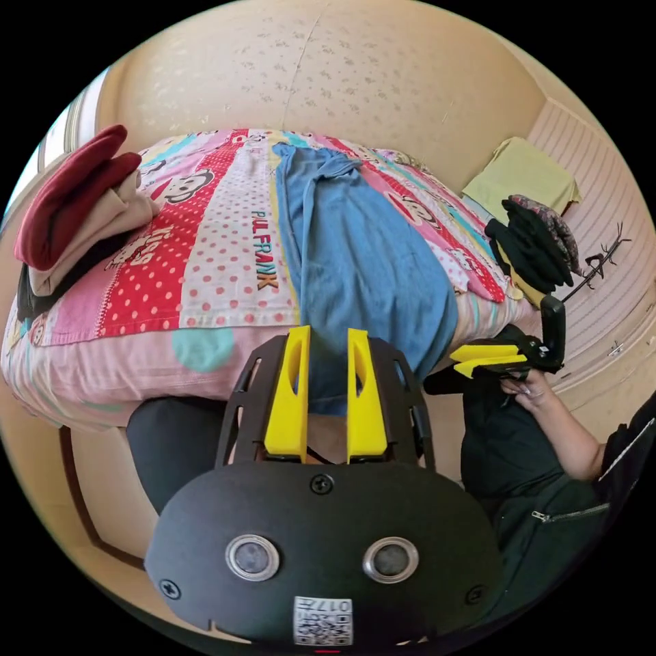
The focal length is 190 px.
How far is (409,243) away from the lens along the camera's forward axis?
1.301 feet

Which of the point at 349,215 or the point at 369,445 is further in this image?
the point at 349,215

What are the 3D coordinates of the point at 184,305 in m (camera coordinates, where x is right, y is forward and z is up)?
(-0.180, 0.193, 0.035)

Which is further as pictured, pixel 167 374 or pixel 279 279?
pixel 279 279

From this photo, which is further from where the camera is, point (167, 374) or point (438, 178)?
point (438, 178)

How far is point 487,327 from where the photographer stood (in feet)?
1.38

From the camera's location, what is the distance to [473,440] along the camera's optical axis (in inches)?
16.10

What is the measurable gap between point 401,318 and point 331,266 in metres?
0.14

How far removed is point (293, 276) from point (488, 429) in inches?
23.29

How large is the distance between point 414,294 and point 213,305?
304 millimetres

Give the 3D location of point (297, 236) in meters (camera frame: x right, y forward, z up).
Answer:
(-0.059, 0.308, 0.169)

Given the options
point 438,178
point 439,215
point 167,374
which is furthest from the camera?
point 438,178

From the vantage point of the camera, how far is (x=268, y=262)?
0.26 m

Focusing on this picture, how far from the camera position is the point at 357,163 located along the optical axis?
632 millimetres

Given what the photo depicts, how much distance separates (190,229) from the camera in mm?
262

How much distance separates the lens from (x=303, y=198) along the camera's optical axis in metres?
0.39

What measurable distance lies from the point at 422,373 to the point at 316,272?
0.809 feet

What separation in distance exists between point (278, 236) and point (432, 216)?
724 millimetres

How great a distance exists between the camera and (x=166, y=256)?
213 millimetres

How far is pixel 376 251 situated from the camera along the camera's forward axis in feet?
1.12

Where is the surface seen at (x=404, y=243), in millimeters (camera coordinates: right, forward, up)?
(164, 391, 205)

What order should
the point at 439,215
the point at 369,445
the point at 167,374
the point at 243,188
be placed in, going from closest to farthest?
the point at 369,445 → the point at 167,374 → the point at 243,188 → the point at 439,215

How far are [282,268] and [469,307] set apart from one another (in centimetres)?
40.1
